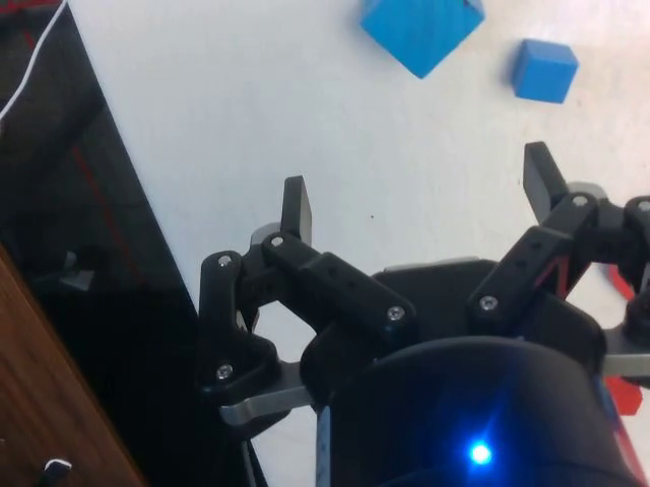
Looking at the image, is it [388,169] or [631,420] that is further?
[631,420]

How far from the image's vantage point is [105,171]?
4.895 feet

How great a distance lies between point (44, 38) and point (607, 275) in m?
1.22

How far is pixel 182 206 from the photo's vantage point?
510 mm

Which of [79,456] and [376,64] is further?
[79,456]

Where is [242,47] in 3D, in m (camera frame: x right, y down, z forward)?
(-0.057, -0.139, 0.415)

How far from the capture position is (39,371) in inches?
28.27

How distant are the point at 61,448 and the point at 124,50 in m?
0.59

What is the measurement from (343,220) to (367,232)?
0.88 inches

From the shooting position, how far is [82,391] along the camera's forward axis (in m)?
0.75

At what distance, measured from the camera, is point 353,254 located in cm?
52.1

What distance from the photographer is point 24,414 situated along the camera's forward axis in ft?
2.51

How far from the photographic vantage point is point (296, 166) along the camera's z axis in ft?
1.55

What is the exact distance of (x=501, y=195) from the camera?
468 mm

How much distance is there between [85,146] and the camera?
1.45 meters

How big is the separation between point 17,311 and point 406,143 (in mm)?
459

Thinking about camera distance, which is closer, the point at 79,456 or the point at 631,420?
the point at 631,420

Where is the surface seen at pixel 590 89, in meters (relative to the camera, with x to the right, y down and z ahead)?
(0.173, -0.108, 0.409)

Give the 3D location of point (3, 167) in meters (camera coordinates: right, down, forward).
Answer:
(-0.785, -0.210, 1.513)

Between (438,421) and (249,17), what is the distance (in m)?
0.35

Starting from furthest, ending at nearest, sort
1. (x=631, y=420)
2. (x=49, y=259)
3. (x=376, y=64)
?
(x=49, y=259) → (x=631, y=420) → (x=376, y=64)

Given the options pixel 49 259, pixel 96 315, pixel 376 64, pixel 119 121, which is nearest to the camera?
pixel 376 64

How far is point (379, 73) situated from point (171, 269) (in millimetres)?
1352
